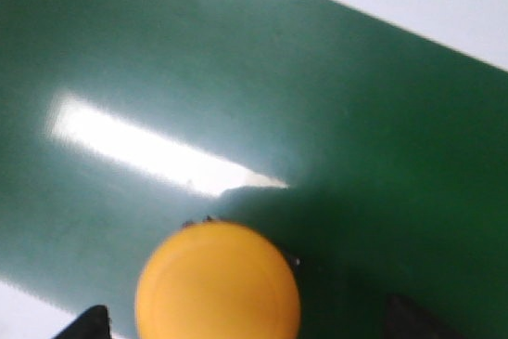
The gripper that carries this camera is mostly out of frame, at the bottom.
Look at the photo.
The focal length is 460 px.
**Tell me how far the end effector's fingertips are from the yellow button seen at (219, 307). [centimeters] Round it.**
1 centimeter.

